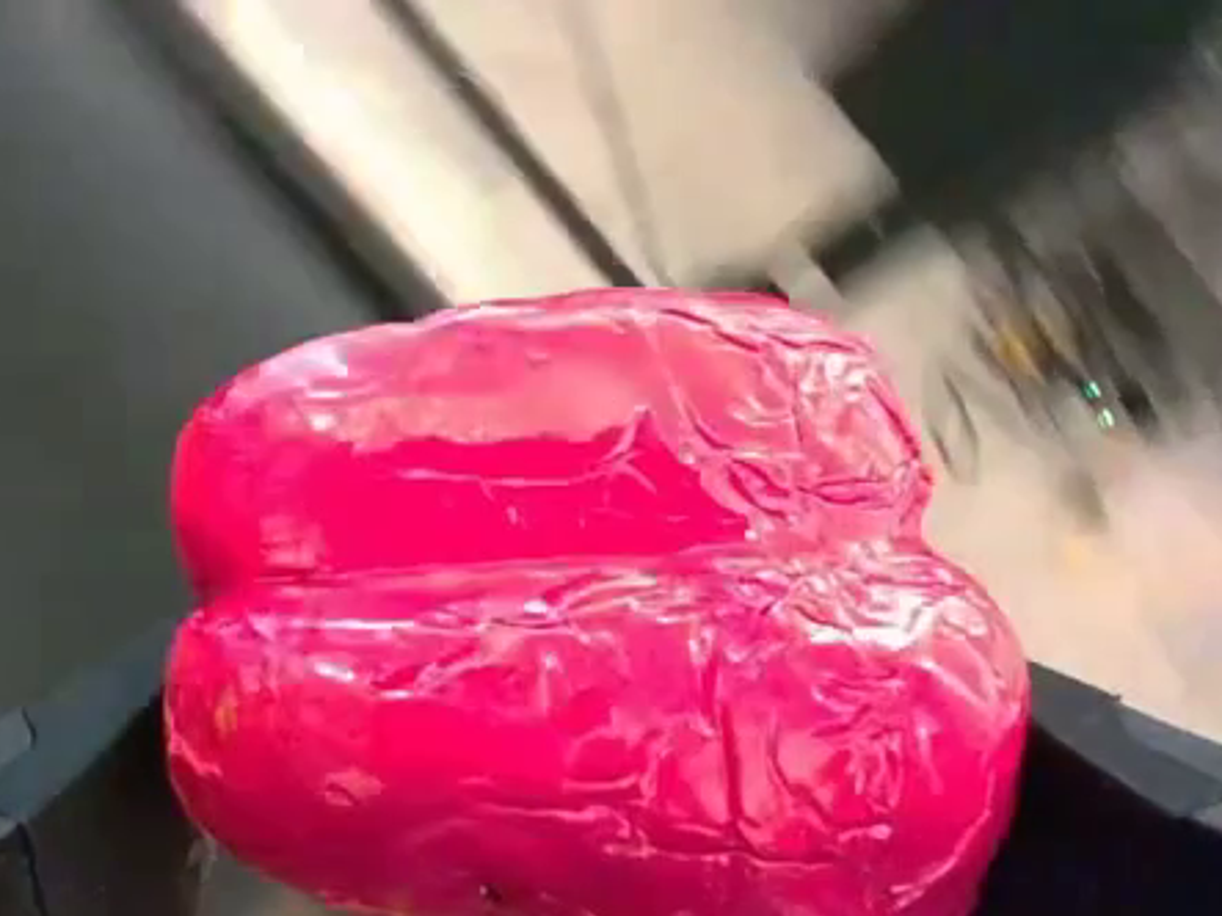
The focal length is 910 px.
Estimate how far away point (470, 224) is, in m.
1.626
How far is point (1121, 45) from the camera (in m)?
1.179
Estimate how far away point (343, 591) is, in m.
0.074
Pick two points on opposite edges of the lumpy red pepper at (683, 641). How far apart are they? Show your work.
Real size ≈ 6.8 cm
Edge pixels: (175, 641), (1016, 641)
Apparent size = 1016 − 175 = 841 px
